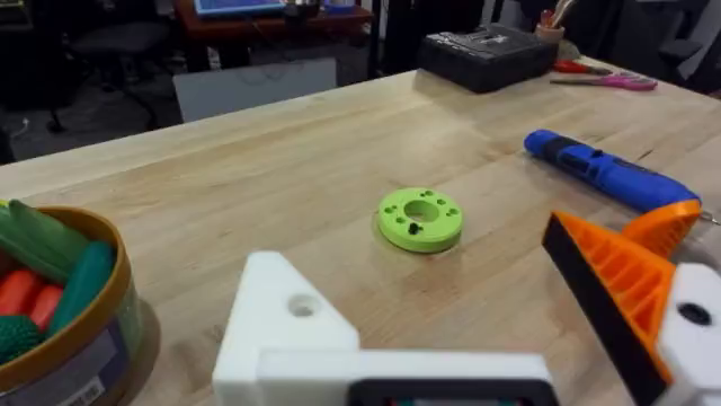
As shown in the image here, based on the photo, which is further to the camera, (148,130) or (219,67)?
(148,130)

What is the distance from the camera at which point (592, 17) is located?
1.585m

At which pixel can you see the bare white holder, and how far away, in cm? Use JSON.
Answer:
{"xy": [287, 328], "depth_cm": 14.8}

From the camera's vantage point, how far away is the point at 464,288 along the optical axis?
1.234 feet

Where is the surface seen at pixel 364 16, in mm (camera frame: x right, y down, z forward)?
(27, -718, 1547)

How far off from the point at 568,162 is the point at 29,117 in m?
2.901

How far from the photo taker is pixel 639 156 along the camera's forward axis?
0.585 meters

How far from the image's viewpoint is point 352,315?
34.6cm

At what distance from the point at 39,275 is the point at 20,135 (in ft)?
8.398

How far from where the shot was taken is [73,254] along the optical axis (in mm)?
278

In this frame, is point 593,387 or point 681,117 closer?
point 593,387

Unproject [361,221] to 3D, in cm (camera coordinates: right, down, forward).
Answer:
(0.4, 1.6, 44.3)

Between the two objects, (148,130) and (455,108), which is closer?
(455,108)

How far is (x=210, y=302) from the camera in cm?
35.0

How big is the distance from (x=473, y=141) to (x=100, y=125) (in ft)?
7.986

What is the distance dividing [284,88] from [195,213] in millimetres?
1311

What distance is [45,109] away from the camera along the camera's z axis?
2.469 metres

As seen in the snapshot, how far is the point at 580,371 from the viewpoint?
0.316 metres
